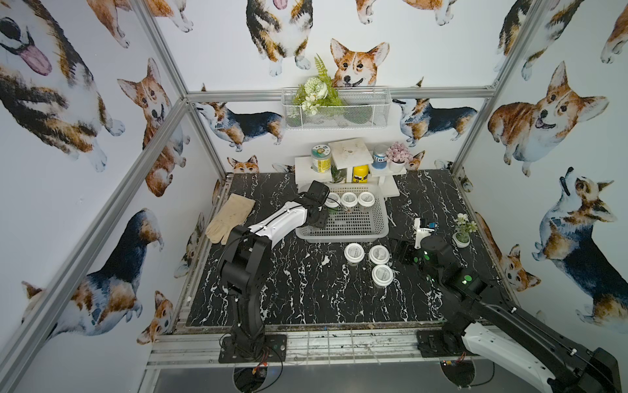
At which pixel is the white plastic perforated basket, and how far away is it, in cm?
(357, 225), 103.7 cm
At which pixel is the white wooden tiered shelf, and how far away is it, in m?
(347, 154), 0.987 m
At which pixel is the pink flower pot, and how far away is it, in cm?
(398, 156), 94.2 cm
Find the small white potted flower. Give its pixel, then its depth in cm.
(461, 238), 93.8 cm
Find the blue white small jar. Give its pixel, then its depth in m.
(379, 161), 0.994 m
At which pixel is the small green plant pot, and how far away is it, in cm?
(338, 175), 112.0 cm
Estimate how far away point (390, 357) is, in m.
0.746
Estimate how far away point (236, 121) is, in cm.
105.3
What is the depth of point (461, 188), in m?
1.231
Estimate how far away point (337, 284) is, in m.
0.883
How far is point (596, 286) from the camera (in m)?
0.625
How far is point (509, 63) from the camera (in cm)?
85.9
